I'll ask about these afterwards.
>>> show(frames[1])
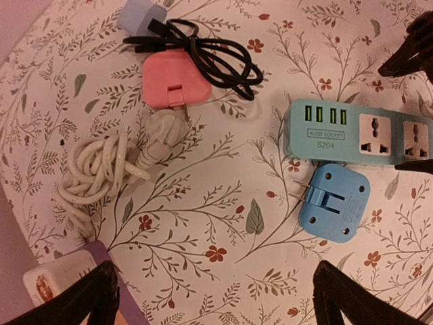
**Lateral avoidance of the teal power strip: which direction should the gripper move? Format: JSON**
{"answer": "left"}

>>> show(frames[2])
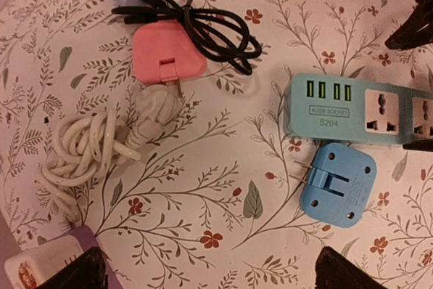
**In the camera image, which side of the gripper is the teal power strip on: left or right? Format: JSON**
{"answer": "right"}

